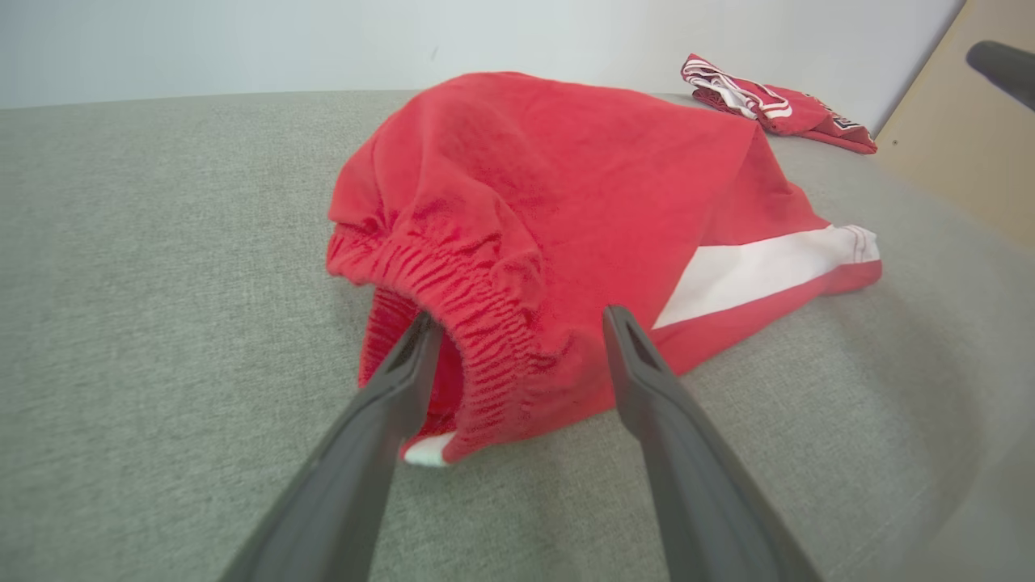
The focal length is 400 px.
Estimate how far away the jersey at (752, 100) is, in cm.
49.3
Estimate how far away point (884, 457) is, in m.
0.172
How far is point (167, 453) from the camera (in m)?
0.120
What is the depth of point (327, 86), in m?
0.509
